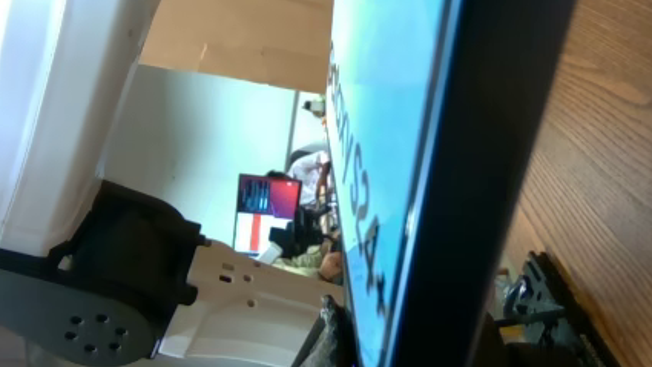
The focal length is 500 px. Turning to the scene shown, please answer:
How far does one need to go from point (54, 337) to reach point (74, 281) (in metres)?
0.04

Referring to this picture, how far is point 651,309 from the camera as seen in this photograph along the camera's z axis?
0.37 meters

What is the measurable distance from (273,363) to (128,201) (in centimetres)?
14.1

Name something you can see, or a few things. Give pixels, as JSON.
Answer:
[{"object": "phone", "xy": [508, 82]}]

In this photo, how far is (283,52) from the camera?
0.84 meters

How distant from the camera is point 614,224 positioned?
42.5 cm

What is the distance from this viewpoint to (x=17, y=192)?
10.47 inches

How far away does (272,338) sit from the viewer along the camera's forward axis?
333 mm

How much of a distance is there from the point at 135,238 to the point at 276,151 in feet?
11.29

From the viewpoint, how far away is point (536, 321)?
47.9cm

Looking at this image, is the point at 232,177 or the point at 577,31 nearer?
the point at 577,31

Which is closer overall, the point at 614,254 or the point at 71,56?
the point at 71,56

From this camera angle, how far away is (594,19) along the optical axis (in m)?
0.48

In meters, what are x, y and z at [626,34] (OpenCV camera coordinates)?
(0.282, -0.140, 0.432)

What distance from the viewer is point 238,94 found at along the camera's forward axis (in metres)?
3.59

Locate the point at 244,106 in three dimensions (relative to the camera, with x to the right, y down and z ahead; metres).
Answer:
(-0.570, -0.553, 3.622)

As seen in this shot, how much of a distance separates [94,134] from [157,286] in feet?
0.32
